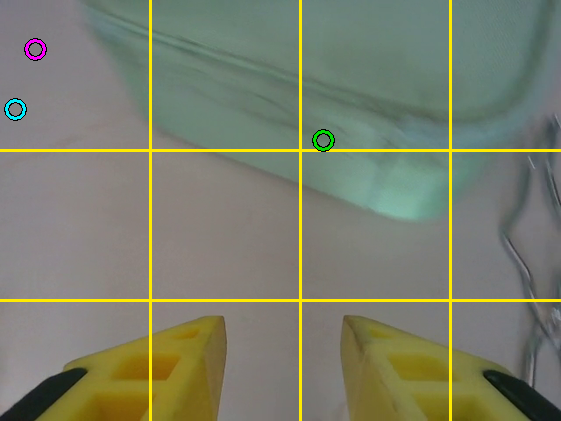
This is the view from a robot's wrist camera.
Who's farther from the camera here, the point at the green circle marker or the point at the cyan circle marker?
the point at the cyan circle marker
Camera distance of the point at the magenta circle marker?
approx. 0.31 m
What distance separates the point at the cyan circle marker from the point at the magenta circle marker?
approx. 0.07 m
